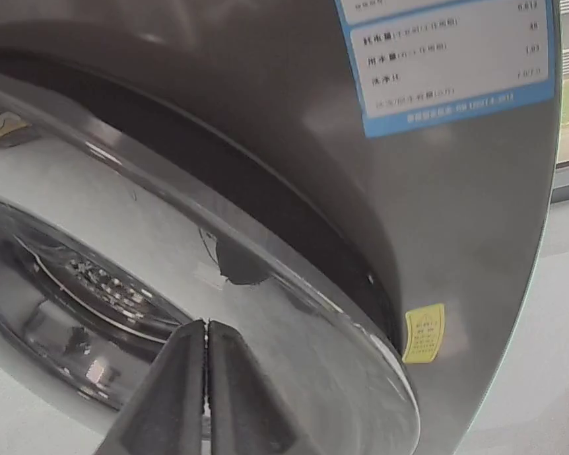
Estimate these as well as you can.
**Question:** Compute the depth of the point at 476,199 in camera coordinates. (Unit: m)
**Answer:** 0.126m

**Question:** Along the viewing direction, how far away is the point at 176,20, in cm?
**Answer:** 9.1cm

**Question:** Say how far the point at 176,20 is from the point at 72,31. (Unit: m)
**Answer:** 0.042m

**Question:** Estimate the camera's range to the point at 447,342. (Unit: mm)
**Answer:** 188mm

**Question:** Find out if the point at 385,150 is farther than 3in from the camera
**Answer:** Yes

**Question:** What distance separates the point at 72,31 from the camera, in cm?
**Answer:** 9.3cm

